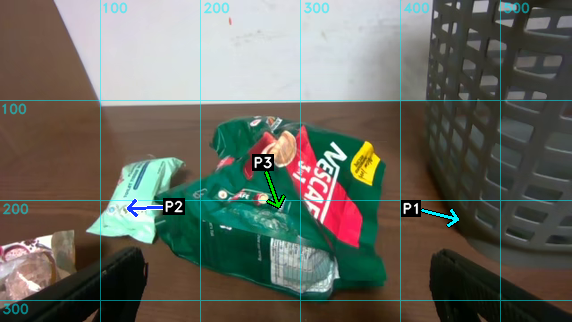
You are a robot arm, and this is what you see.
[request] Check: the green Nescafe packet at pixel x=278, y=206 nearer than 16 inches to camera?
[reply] yep
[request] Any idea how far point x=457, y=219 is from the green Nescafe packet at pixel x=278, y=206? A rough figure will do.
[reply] 8 inches
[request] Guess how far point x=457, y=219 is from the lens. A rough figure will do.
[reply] 12 inches
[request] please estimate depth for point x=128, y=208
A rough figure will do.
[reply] 13 inches
